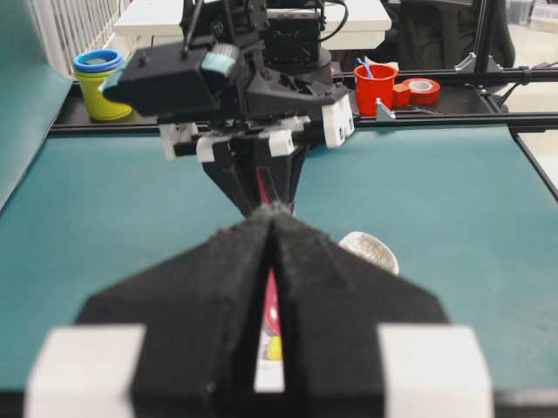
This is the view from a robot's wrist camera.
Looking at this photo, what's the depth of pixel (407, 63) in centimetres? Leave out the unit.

176.7

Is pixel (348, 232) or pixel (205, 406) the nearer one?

pixel (205, 406)

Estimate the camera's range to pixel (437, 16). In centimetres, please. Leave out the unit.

163.5

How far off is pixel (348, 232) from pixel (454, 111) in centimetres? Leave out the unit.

36.0

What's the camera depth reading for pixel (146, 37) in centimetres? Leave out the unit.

140.0

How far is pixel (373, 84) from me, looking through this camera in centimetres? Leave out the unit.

84.2

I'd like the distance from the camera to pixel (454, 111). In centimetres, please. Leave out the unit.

86.4

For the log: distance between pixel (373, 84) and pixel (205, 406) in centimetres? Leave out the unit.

83.0

